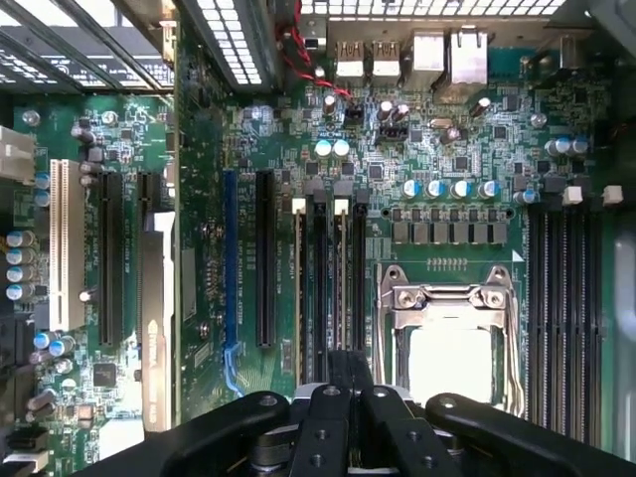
The range from the camera to the point at (605, 327) is 20.7 centimetres.
Along the camera's viewing axis, the point at (53, 389) is 20.7 centimetres out.
From the point at (127, 138) to the point at (53, 389) it is 14.0 centimetres.
The estimated distance from the point at (470, 422) to the point at (605, 327) is 16.0 centimetres.
Of the point at (470, 422) and the point at (283, 152), the one farther from the camera is the point at (283, 152).
The distance of the point at (566, 251) from the point at (445, 293) is about 7.0 centimetres.
The point at (445, 293) sits 20.4 centimetres from the camera.
